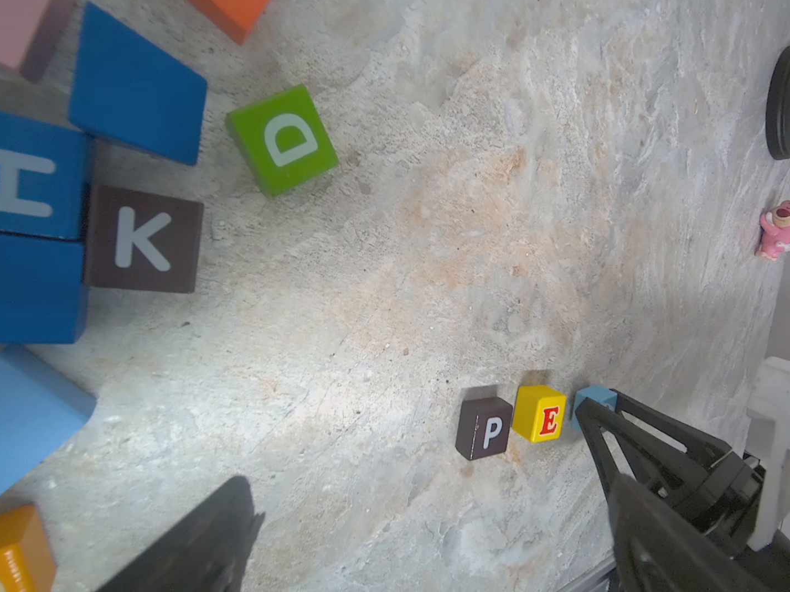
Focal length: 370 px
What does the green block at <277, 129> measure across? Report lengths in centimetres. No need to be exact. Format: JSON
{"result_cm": 3}
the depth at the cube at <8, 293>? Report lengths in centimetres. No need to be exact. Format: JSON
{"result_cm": 10}
